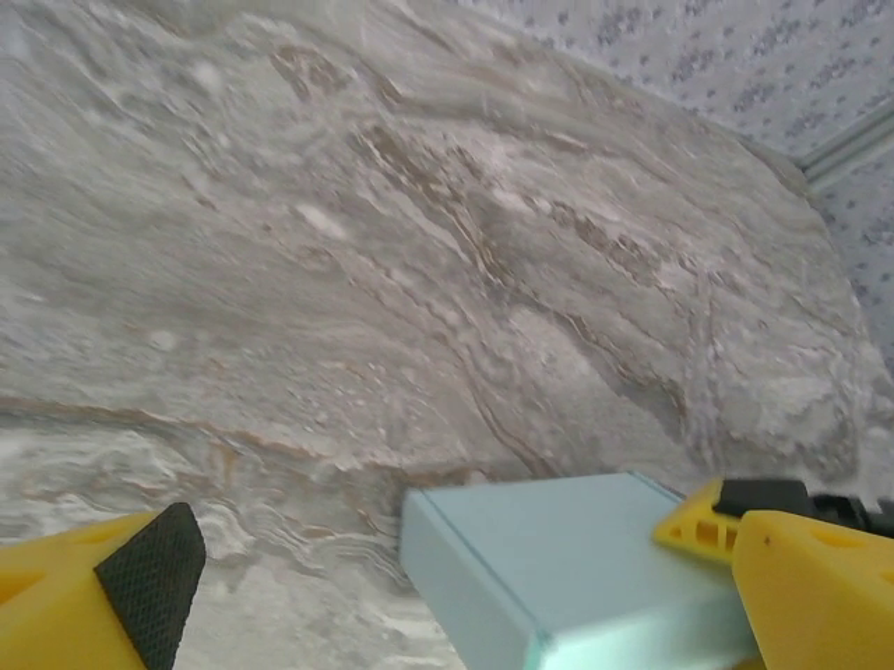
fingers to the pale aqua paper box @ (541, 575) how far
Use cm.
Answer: 14.0 cm.
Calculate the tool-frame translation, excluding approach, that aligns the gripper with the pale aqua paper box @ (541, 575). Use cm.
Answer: Right: 3.2 cm; down: 10.6 cm.
